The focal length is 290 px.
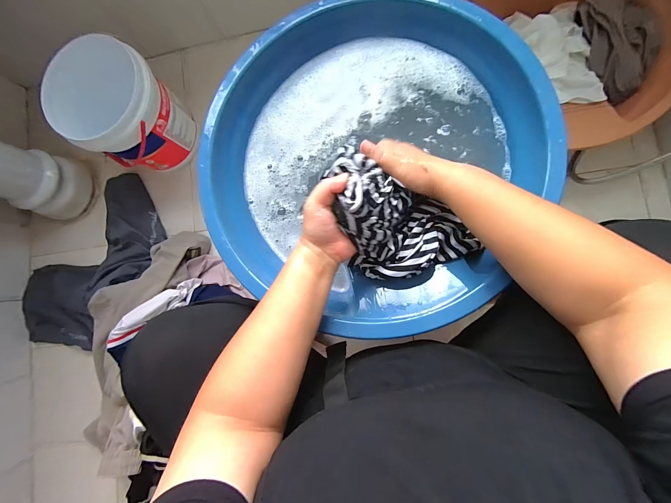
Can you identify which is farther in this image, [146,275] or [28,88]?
[28,88]

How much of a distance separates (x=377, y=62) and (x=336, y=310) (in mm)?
395

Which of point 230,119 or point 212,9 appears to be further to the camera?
point 212,9

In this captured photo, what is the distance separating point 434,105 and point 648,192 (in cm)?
68.9

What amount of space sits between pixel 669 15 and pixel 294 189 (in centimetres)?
86.8

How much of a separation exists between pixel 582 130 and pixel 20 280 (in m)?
1.82

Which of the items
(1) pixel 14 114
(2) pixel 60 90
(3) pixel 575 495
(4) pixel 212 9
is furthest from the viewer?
(1) pixel 14 114

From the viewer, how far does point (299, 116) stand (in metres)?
0.48

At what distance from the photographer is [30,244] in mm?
1072

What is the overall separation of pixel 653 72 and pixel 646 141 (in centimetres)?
17.9

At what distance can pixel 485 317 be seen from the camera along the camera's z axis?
421 millimetres

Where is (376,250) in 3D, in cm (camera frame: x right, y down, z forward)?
(5.4, -0.2, 37.9)

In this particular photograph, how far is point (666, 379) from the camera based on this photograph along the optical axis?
0.579ft

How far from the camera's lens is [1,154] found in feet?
2.62

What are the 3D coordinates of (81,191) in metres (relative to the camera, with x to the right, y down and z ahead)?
(-0.884, -0.209, 1.009)

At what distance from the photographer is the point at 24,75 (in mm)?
1008

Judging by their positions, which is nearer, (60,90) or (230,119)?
(230,119)

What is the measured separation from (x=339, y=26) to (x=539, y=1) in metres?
0.63

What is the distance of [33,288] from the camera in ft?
3.08

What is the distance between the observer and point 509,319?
39.8 cm

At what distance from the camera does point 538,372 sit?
33.2 cm

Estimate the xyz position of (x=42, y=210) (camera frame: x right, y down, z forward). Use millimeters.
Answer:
(-905, -128, 894)

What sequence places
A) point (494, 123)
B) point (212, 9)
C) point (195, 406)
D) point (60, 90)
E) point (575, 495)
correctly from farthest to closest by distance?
point (212, 9) > point (60, 90) > point (494, 123) > point (195, 406) > point (575, 495)
